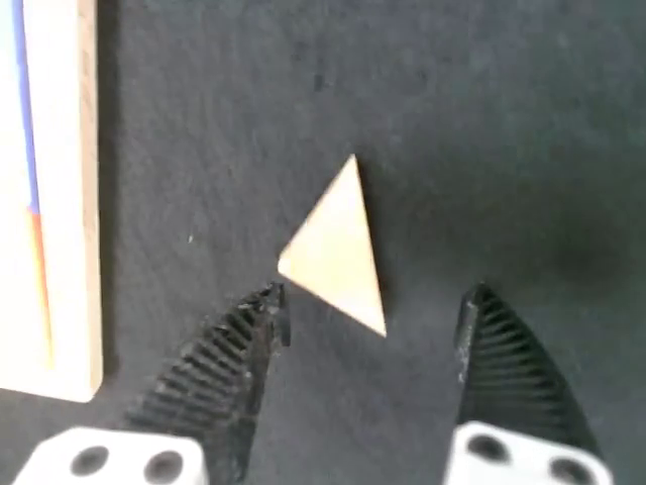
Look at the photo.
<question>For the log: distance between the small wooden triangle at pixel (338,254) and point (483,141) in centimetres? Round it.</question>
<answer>approx 5 centimeters</answer>
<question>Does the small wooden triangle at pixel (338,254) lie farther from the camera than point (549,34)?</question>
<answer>yes</answer>
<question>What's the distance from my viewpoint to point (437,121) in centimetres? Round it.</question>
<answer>It's roughly 11 centimeters from the lens.</answer>
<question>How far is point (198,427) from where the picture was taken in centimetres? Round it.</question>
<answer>Estimated at 8 centimeters.</answer>
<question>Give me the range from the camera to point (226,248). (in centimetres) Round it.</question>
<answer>12 centimeters.</answer>
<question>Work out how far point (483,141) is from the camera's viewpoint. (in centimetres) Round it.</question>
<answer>Somewhere near 11 centimeters.</answer>
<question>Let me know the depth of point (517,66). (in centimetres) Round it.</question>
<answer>Depth: 10 centimeters.</answer>
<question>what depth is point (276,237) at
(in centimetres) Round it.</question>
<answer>It's about 12 centimeters away.</answer>
